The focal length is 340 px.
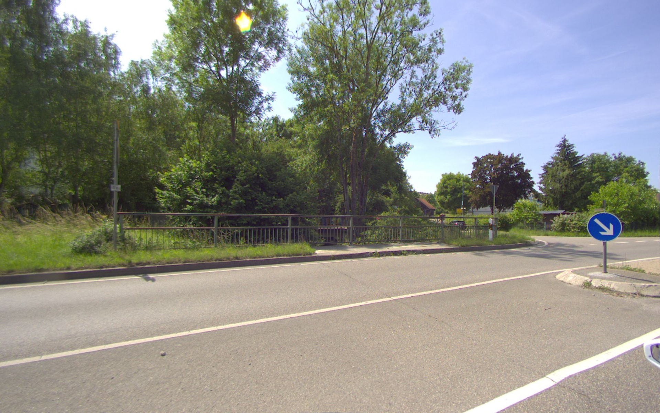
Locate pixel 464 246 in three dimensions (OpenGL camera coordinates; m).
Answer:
(5.04, -1.36, -12.88)

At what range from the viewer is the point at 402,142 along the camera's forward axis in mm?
25302

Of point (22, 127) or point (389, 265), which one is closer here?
point (389, 265)

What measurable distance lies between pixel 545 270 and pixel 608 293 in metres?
1.52

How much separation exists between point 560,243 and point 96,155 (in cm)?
2405

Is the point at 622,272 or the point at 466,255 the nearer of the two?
the point at 622,272

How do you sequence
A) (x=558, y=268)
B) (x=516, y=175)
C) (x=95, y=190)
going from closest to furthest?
(x=558, y=268) < (x=95, y=190) < (x=516, y=175)

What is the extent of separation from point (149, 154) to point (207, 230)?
11.5 metres

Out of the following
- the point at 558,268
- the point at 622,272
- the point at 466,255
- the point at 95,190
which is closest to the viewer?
the point at 622,272

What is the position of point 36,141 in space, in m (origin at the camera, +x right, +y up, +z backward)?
(-12.52, 2.73, -14.33)

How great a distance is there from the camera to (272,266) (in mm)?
7936

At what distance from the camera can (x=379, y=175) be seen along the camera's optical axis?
22.8 meters

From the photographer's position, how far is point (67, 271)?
6.45 meters

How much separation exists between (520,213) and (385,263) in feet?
130

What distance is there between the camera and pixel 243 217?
38.4 ft

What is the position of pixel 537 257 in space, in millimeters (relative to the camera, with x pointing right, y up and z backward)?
(6436, -1464, -10643)

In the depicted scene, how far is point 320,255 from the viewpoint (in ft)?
31.2

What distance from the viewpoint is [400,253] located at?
11.0 metres

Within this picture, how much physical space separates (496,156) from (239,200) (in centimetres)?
5587

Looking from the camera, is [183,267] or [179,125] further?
[179,125]

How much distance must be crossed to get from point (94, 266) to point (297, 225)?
6.81 m

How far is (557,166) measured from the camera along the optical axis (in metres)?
60.7

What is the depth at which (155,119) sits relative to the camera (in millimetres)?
20363
